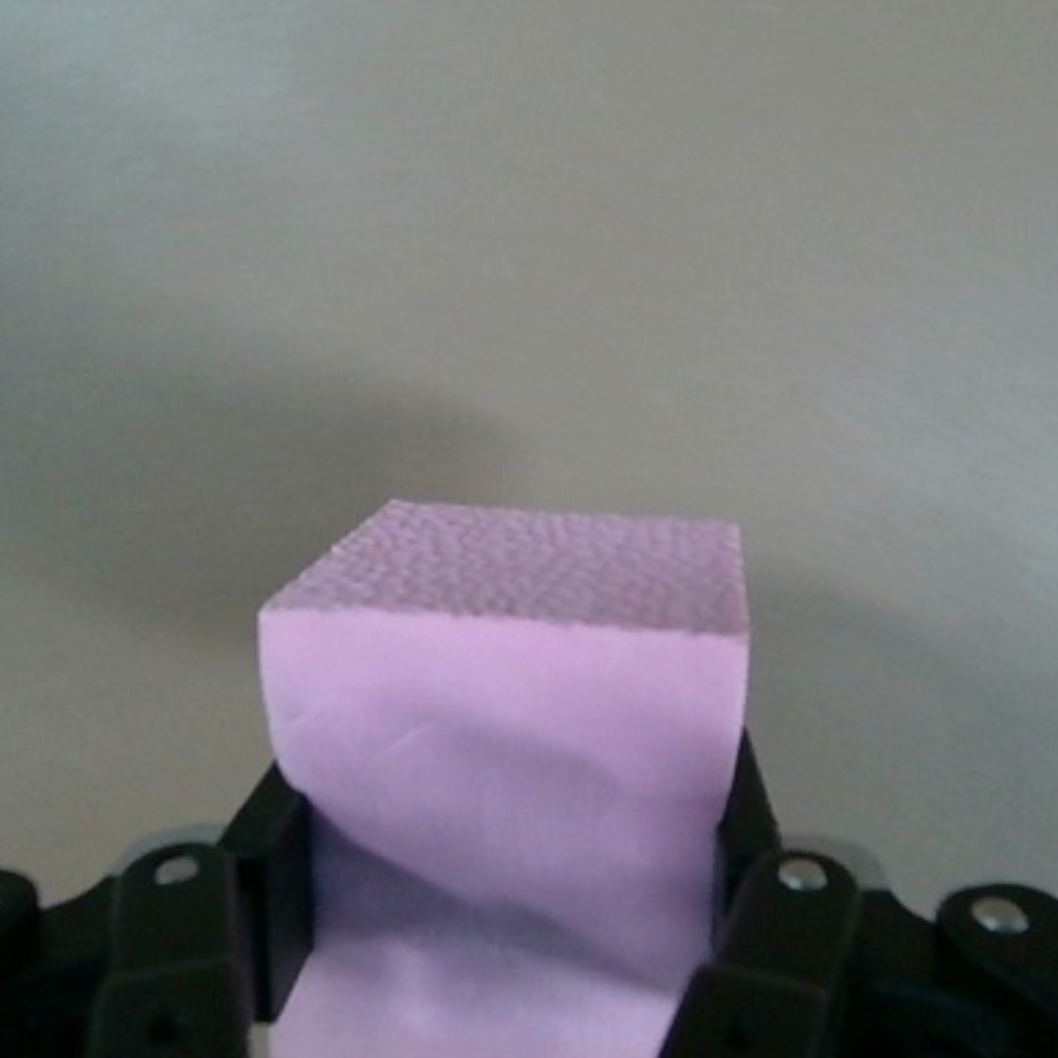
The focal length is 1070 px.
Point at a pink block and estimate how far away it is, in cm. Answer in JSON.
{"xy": [504, 686], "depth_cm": 12.7}
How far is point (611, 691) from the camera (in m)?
0.13
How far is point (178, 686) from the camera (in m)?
0.27
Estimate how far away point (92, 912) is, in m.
0.11
